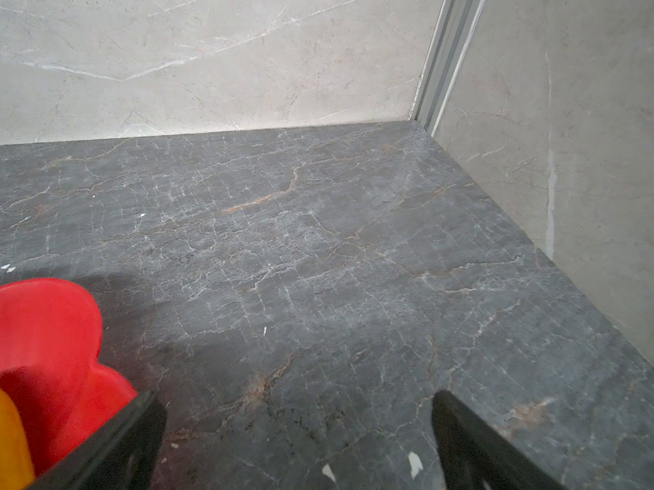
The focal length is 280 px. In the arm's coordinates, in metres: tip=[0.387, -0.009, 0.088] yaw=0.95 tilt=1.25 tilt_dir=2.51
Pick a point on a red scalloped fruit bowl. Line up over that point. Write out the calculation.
Red scalloped fruit bowl: pixel (16, 335)
Where the gripper would land: (295, 451)
Error right in the image ≈ -0.166 m
Error up in the image ≈ 0.048 m
Image right, in the arm's axes = (cos(yaw), sin(yaw)) = (cos(0.95), sin(0.95)) = (0.582, 0.813)
Image up, in the arm's axes = (-sin(yaw), cos(yaw)) = (-0.813, 0.582)
Move = error right × image right + error up × image up = -0.166 × (0.582, 0.813) + 0.048 × (-0.813, 0.582) = (-0.136, -0.107) m
Goal = tip + move = (0.387, -0.009) + (-0.136, -0.107) = (0.251, -0.116) m
Distance to move = √((-0.136)² + (-0.107)²) = 0.173 m
Already lined up (within 0.02 m)? 0.173 ≥ 0.02, so no
